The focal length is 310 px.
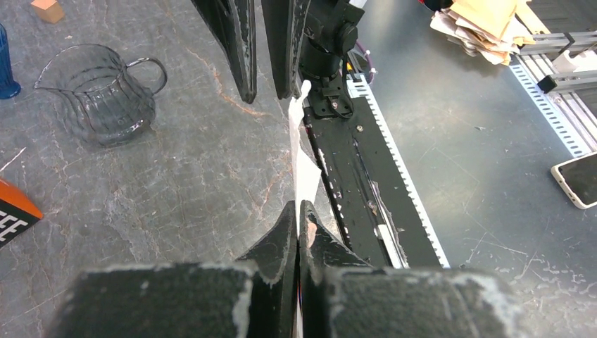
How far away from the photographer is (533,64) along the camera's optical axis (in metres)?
0.65

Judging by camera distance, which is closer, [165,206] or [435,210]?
[165,206]

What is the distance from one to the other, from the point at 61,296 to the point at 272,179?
26.6 centimetres

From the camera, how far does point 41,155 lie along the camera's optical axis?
0.38 metres

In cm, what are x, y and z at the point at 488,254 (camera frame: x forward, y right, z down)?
(42.6, 26.1, 11.9)

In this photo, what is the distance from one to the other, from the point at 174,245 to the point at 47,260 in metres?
0.13

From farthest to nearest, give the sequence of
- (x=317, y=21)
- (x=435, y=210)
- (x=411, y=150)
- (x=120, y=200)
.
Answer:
(x=411, y=150) → (x=435, y=210) → (x=317, y=21) → (x=120, y=200)

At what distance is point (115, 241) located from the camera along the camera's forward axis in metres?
0.35

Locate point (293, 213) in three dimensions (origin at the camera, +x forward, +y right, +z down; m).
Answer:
(0.125, -0.004, 0.018)

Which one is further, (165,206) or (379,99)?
(379,99)

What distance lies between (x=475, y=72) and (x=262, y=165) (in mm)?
476

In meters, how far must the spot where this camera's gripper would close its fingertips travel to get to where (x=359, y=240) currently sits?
0.28

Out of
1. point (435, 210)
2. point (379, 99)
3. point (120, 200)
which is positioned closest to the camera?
point (120, 200)

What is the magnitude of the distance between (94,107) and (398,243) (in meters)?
0.41

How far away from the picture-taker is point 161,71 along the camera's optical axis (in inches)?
18.65

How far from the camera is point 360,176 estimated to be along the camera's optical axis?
1.473ft

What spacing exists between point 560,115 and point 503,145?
0.18 metres

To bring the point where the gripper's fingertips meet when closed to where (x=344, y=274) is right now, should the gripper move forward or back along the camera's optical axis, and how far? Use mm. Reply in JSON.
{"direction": "back", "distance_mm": 116}

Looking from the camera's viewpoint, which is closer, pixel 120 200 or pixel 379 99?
pixel 120 200

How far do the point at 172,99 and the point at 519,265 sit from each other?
558mm

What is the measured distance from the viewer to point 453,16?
606 mm

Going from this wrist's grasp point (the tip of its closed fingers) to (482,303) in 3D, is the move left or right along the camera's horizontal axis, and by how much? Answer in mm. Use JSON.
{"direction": "right", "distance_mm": 20}

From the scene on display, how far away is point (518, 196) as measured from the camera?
1.579ft

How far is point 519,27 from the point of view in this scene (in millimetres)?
635

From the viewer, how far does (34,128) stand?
397mm

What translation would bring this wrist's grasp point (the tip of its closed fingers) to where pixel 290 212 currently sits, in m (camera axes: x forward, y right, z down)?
(-0.024, -0.003, -0.001)

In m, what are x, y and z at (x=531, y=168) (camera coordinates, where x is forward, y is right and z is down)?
(0.513, 0.389, -0.002)
